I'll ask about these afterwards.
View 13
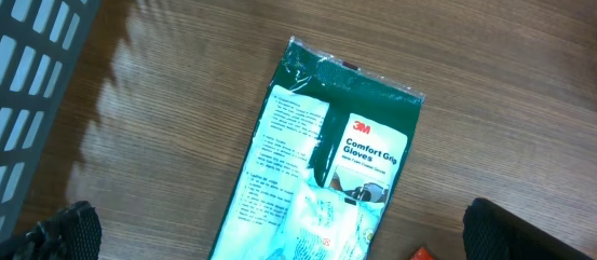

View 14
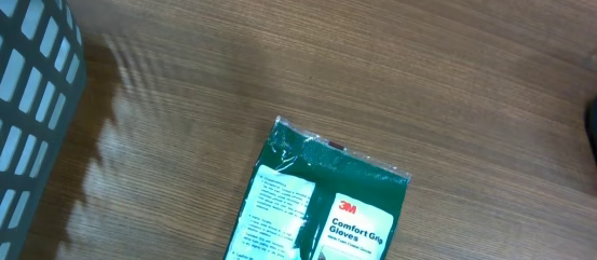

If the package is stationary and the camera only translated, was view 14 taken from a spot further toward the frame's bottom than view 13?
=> no
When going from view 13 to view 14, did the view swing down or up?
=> up
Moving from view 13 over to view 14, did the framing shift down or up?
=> up
